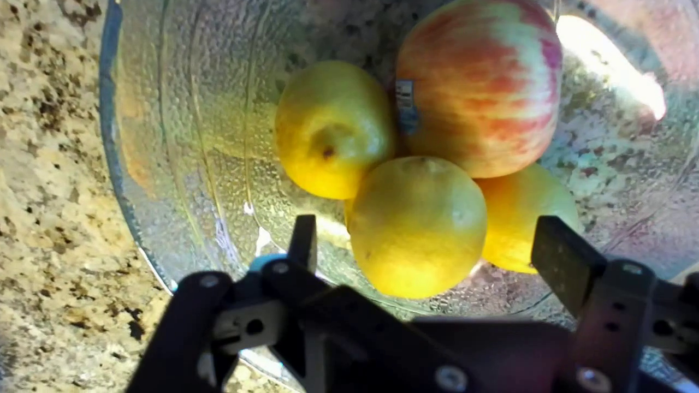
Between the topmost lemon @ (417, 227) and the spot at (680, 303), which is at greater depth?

the topmost lemon @ (417, 227)

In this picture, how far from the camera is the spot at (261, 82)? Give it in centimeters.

approximately 22.4 cm

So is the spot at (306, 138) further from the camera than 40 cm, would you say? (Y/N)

N

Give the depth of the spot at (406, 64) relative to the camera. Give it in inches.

approximately 6.7 in

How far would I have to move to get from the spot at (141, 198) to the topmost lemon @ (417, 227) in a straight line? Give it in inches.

approximately 4.6 in

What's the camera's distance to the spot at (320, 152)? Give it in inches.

approximately 6.9 in

